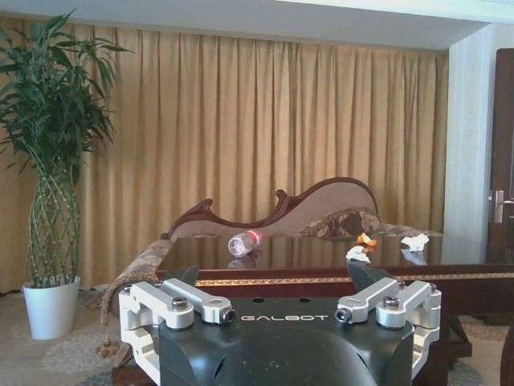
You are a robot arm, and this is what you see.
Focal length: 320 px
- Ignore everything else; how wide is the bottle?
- 0.2 feet
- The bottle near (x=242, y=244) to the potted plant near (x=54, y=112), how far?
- 5.8 feet
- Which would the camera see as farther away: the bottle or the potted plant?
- the potted plant
